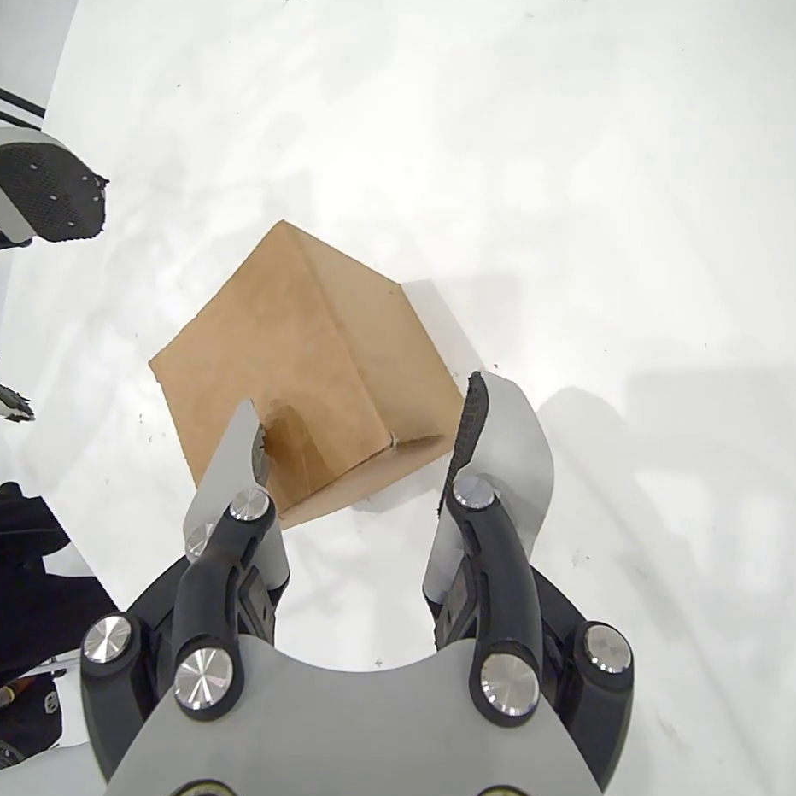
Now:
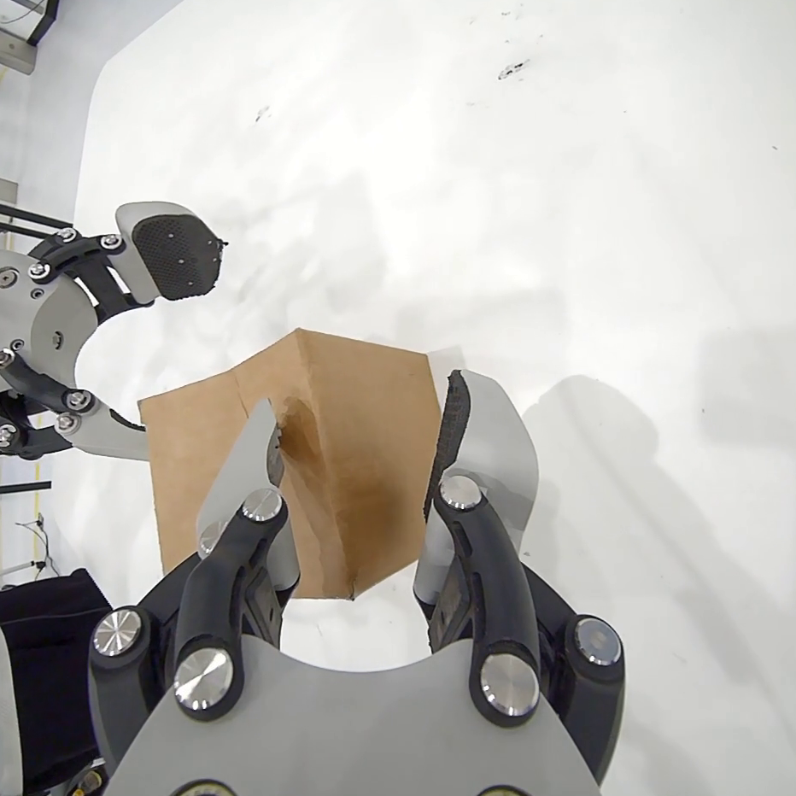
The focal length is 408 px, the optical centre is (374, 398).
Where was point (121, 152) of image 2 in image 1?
[119, 22]
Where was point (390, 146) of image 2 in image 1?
[438, 53]
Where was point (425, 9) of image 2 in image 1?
out of view
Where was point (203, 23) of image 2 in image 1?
out of view
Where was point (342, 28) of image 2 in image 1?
out of view
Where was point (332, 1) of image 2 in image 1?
out of view
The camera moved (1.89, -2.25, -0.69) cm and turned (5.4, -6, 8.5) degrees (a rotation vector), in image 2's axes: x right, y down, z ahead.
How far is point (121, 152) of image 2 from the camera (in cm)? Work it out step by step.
Same point in image 1: (119, 22)
Lens distortion: too large to triangulate
Depth by eye ≈ 40.0 cm
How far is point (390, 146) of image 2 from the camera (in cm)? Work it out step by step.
Same point in image 1: (438, 53)
Lens distortion: too large to triangulate
Depth by eye ≈ 19.8 cm
